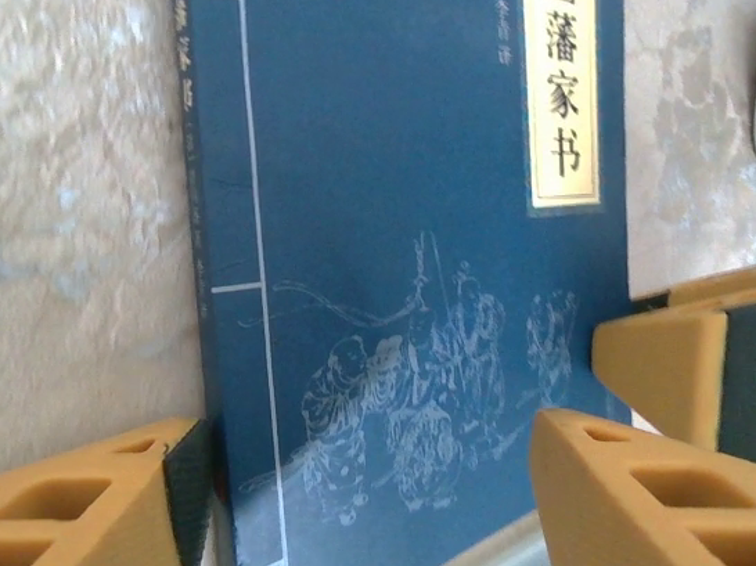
Prompt: Report the depth value at the cover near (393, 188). A rough figure will do.
Response: 11 cm

Prompt: Shift the hand to face the cover: how much over and up or down? A rough figure will do.
Response: Right: 1 cm; up: 3 cm

